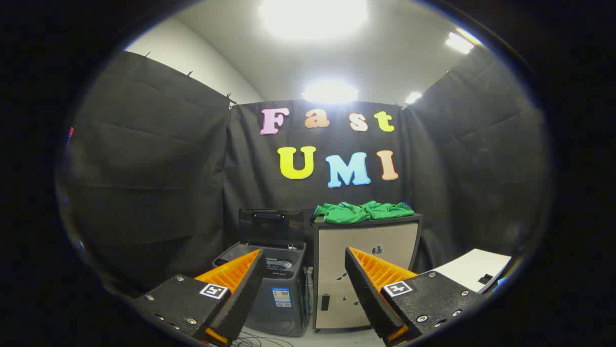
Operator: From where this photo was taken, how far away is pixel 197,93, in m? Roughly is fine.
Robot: 0.90
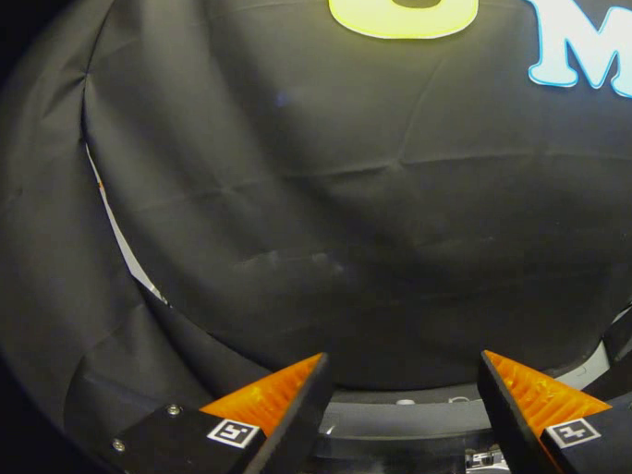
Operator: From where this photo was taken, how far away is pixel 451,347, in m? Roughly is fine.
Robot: 0.76
